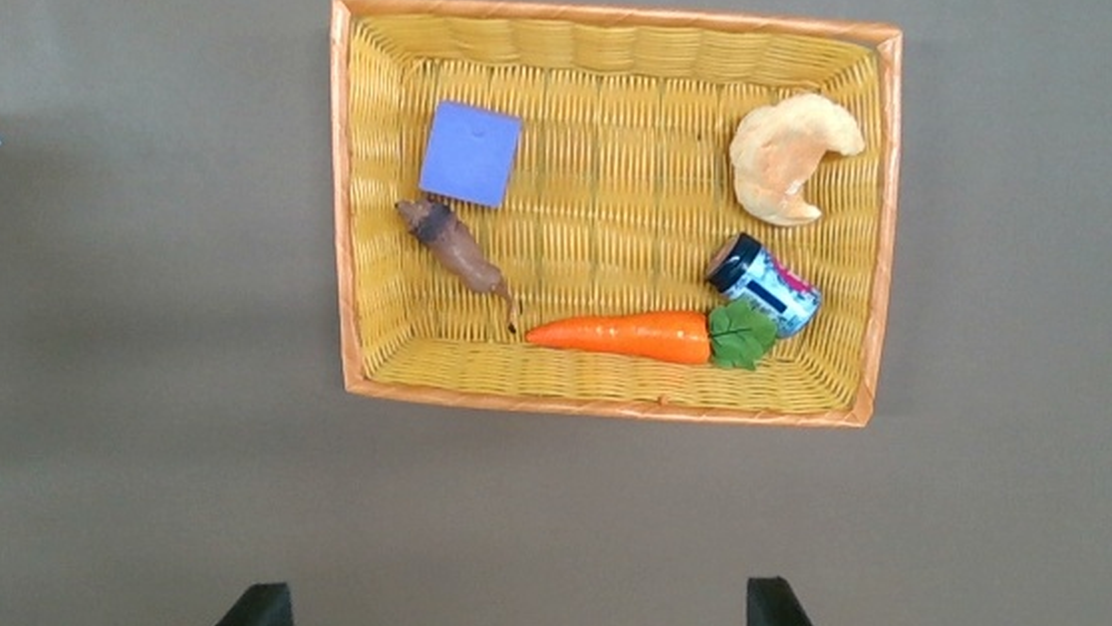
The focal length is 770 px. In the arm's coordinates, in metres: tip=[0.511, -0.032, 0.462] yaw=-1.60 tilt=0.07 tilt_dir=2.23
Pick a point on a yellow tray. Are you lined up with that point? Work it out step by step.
Yellow tray: pixel (608, 28)
Going straight down, the gripper lands at: (585, 293)
Error right in the image: about 0.020 m
Error up in the image: about 0.192 m
Image right, in the arm's axes = (cos(yaw), sin(yaw)) = (cos(-1.60), sin(-1.60)) = (-0.029, -1.000)
Image up, in the arm's axes = (-sin(yaw), cos(yaw)) = (1.000, -0.029)
Move = error right * image right + error up * image up = 0.020 * (-0.029, -1.000) + 0.192 * (1.000, -0.029) = (0.191, -0.026) m
New position = tip + move = (0.511, -0.032) + (0.191, -0.026) = (0.702, -0.058) m
Distance to move = sqrt(0.191^2 + (-0.026)^2) = 0.193 m
Lined up (within 0.02 m)? 0.193 >= 0.02, so no
